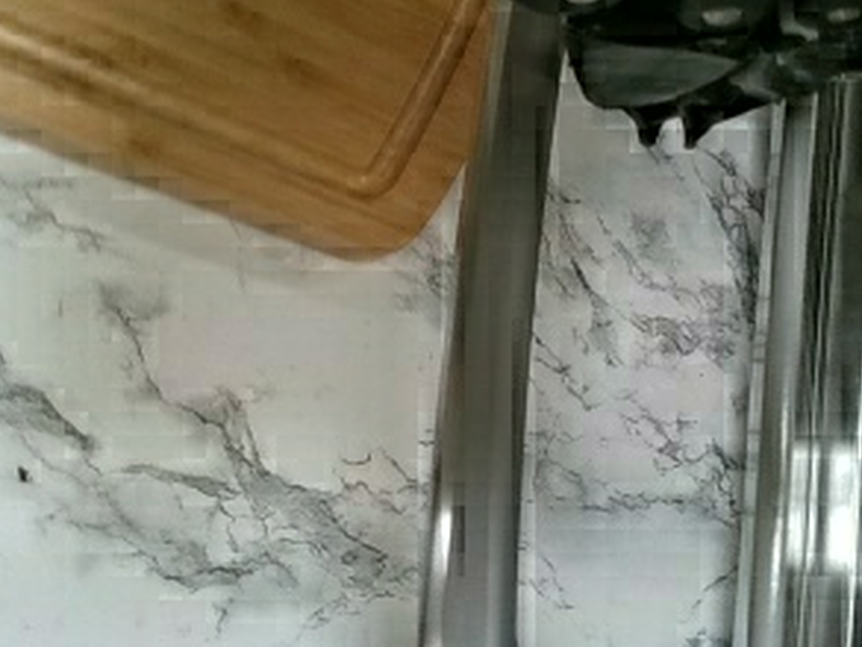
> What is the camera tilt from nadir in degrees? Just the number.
21
